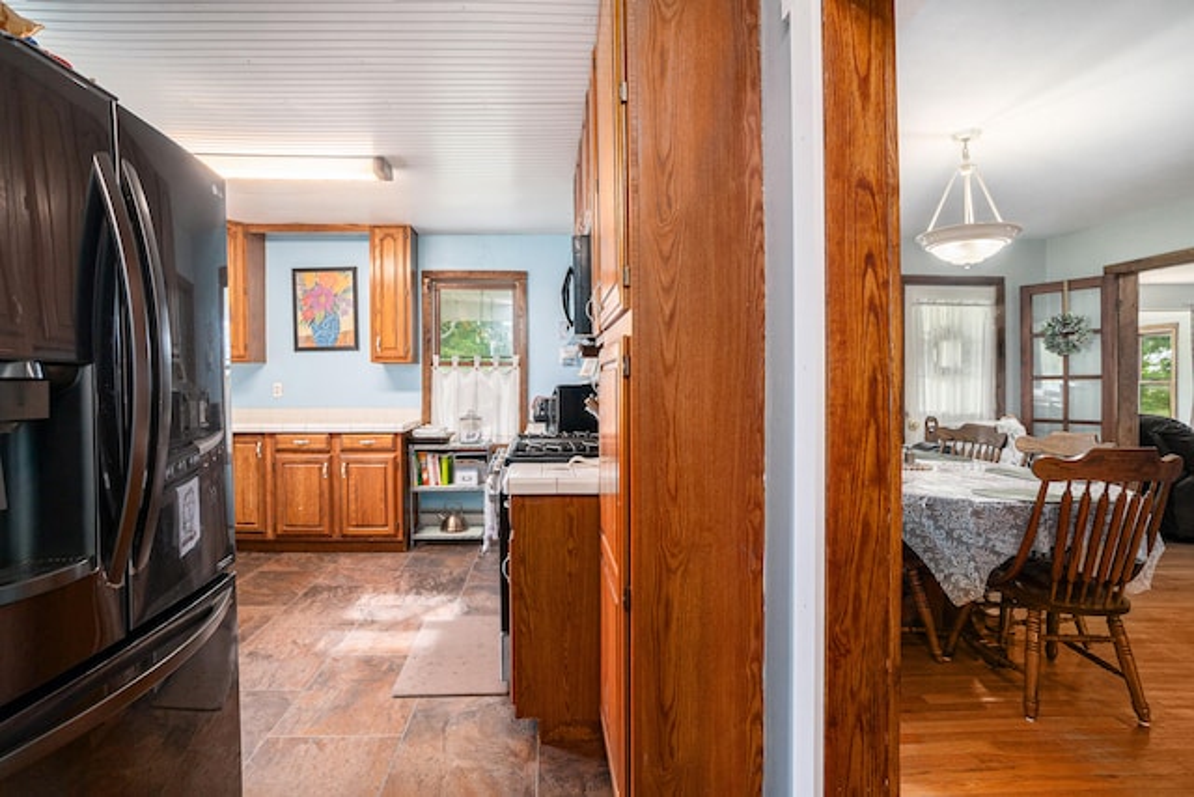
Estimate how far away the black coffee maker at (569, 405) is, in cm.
346.9
